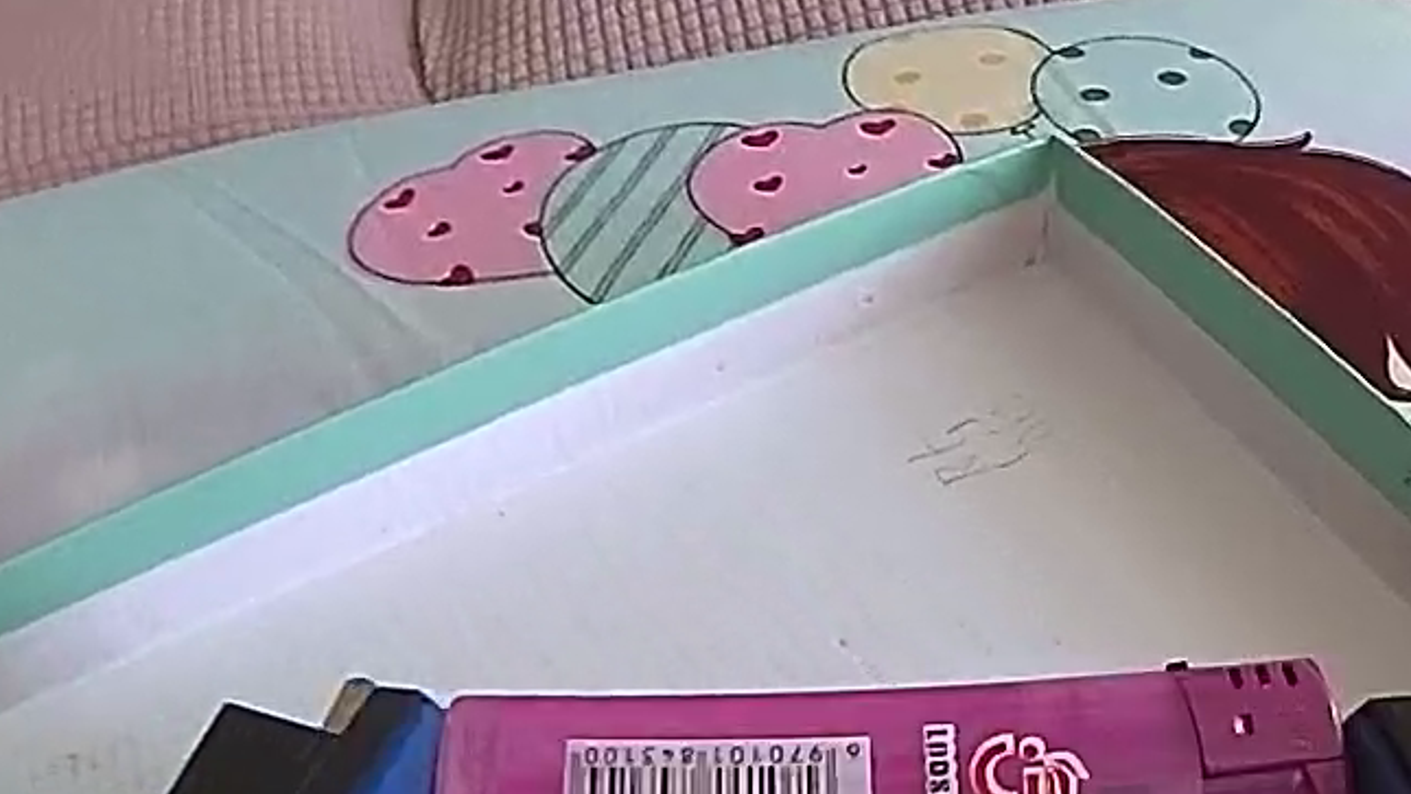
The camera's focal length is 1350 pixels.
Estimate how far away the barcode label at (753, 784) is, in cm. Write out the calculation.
Actual size ≈ 2.6 cm
Endpoints: (564, 788), (871, 783)
Size in the image = √((871 − 564)² + (788 − 783)²) = 307 px
Depth = focal length × actual size / size in the image = 1350 × 2.6 / 307 = 11.4 cm
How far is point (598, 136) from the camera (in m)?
0.33
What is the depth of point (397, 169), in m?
0.33
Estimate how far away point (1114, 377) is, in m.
0.26
